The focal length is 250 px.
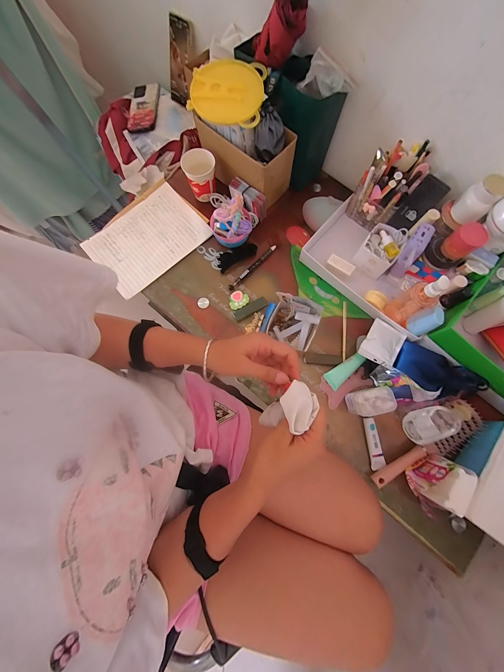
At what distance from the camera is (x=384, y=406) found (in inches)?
17.05

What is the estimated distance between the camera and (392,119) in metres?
0.457

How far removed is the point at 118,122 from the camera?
2.225 feet

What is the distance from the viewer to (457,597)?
1.356ft

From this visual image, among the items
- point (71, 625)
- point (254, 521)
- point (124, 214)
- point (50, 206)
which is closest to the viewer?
point (71, 625)

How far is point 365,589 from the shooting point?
331mm

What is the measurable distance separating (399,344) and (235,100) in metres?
0.541

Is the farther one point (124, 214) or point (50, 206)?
point (50, 206)

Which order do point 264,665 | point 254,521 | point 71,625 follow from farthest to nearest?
point 264,665, point 254,521, point 71,625

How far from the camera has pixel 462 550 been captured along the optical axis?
438mm

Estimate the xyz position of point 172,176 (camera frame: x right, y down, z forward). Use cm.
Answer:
(-20.2, -40.5, 63.7)

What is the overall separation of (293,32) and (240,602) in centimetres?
86.1

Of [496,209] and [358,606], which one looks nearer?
[358,606]

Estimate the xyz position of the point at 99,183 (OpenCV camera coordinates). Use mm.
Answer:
(-548, -550, 903)

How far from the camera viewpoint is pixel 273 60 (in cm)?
44.4

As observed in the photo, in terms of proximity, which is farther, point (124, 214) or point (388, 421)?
point (124, 214)

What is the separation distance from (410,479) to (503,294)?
364 millimetres

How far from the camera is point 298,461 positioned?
0.936 feet

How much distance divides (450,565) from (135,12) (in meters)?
1.713

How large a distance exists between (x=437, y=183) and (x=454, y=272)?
0.163 m

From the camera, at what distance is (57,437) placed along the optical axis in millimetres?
187

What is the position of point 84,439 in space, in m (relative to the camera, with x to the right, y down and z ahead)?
(-0.137, 0.084, 0.205)

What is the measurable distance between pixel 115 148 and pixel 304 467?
89.2 centimetres
